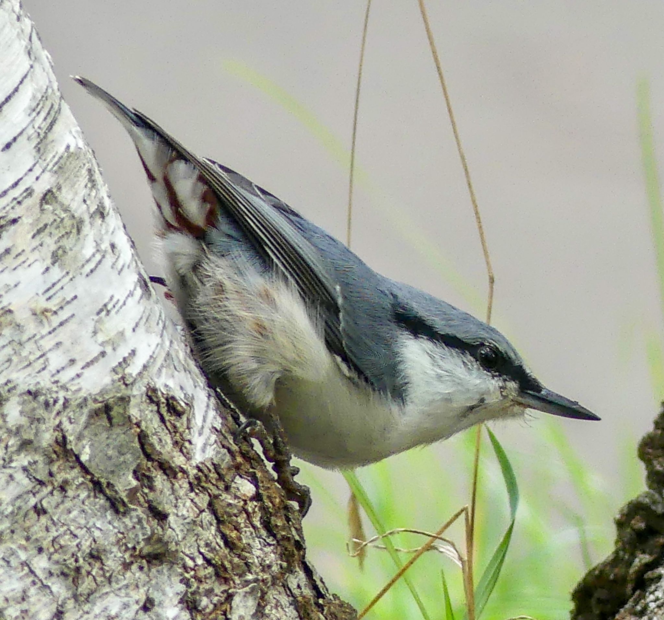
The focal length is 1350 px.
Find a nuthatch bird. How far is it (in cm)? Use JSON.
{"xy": [317, 319], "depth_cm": 28.8}
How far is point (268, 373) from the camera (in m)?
0.282
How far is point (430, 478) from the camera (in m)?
0.371
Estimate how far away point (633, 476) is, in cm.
33.8
